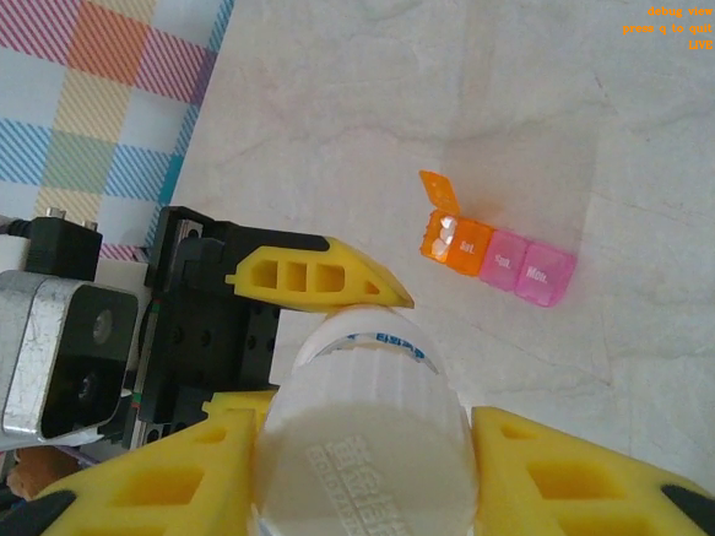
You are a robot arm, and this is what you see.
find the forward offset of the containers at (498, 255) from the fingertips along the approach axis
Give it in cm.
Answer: roughly 23.9 centimetres
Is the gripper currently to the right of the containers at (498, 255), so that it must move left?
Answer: no
